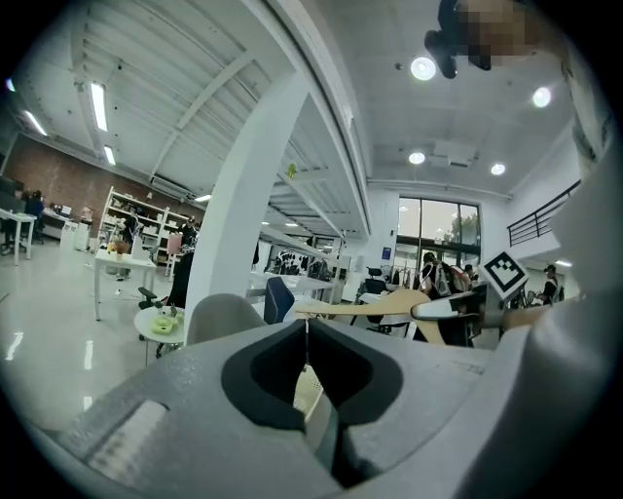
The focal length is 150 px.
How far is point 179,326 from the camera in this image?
0.743 meters

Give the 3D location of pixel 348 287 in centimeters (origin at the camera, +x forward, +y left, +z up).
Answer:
(496.7, -143.3, -143.8)

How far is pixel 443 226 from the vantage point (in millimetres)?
4468

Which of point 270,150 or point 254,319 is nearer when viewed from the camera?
point 254,319

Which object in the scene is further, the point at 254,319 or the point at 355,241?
the point at 355,241

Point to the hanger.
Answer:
[381, 305]

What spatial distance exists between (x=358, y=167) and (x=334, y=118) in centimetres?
96.3

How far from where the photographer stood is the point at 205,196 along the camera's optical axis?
152.14 inches

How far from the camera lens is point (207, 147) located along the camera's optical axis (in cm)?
205.4

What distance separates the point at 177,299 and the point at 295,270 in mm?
4165

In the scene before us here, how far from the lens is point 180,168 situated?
280.1cm

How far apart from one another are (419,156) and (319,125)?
4.508 meters

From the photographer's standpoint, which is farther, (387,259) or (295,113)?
(387,259)

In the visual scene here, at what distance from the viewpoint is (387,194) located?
5348 millimetres

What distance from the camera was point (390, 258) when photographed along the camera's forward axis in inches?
192.99

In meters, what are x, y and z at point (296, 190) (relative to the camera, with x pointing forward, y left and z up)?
(1.147, 0.096, 0.460)

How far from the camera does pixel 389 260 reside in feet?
16.088

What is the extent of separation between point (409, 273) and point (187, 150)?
7.071 meters
